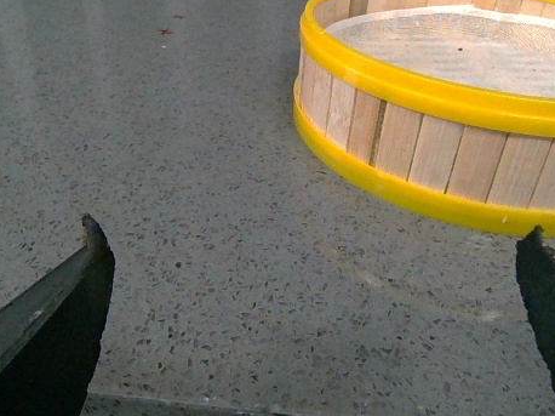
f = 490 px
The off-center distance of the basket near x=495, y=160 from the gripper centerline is 3.5 inches to the right.
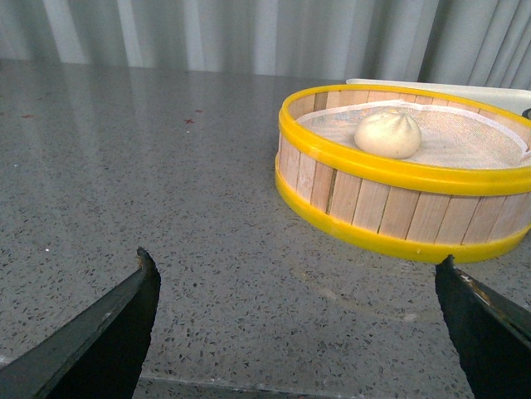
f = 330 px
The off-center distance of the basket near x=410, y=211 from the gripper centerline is 3.2 inches to the right.
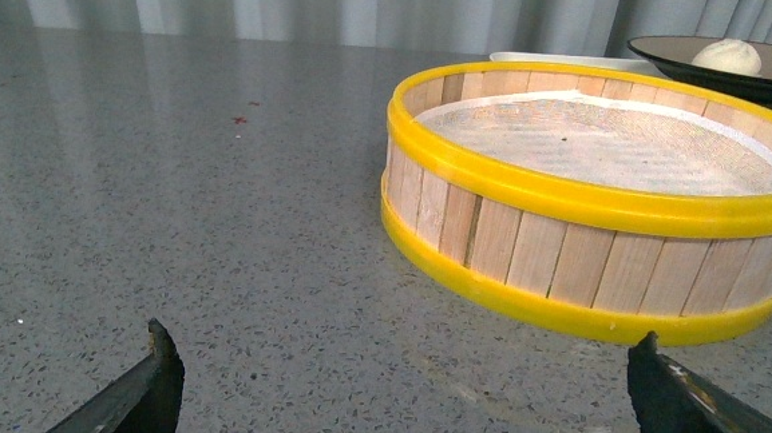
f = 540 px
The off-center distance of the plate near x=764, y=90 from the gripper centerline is 10.4 inches to the right.
